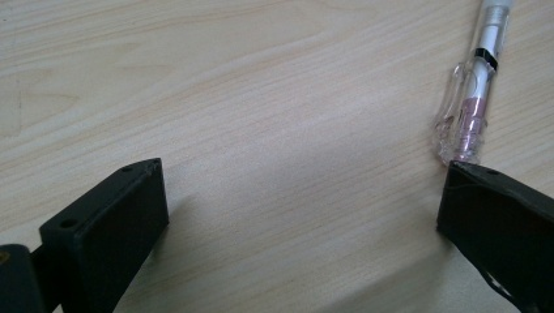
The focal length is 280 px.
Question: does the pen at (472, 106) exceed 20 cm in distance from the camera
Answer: no

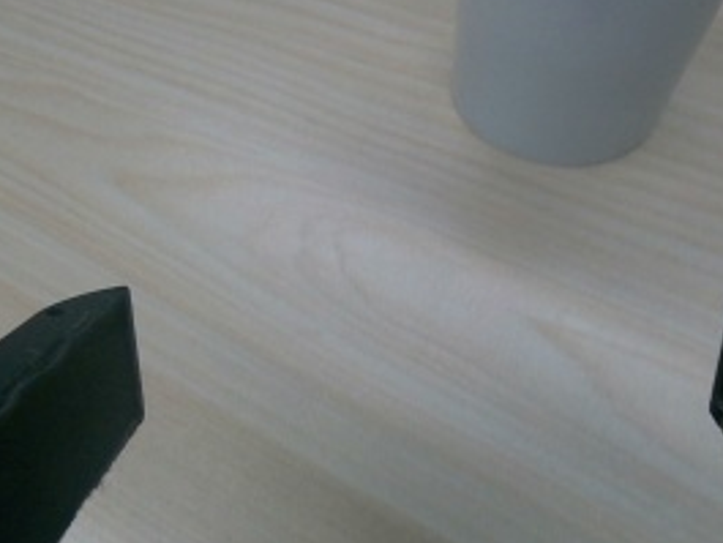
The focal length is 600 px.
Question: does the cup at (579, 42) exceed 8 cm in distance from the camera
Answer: yes

